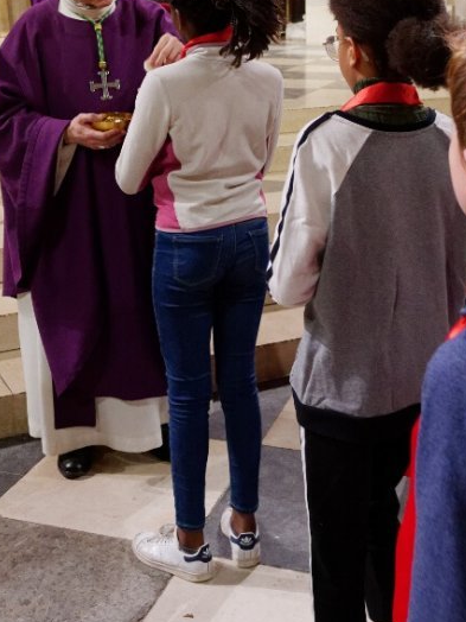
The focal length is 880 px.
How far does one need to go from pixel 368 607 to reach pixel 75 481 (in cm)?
131

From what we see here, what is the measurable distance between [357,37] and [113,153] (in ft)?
5.13

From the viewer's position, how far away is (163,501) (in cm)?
308

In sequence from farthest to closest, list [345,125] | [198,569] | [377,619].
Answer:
[198,569] > [377,619] > [345,125]

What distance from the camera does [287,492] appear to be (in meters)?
3.09

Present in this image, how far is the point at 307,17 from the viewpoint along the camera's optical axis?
942cm

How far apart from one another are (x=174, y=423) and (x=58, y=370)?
82 centimetres

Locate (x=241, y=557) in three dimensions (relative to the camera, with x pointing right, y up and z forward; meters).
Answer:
(0.03, -0.71, 2.67)

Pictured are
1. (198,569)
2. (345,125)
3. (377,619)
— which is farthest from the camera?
(198,569)

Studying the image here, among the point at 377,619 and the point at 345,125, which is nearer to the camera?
the point at 345,125

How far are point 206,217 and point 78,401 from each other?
119 centimetres

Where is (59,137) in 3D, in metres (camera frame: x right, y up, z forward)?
(-0.57, 0.57, 2.87)

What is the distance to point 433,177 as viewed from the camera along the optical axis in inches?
65.0

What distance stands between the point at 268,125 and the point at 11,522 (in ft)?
5.07

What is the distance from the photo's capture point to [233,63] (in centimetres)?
220

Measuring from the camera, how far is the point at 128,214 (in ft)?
10.1

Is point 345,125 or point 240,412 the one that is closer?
point 345,125

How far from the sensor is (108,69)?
9.76ft

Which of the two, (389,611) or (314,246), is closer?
(314,246)

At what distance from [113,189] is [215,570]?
127cm

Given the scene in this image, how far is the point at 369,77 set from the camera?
5.32 ft

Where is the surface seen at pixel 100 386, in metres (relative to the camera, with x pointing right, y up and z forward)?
(-0.48, -0.26, 3.24)

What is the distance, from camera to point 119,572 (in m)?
2.69
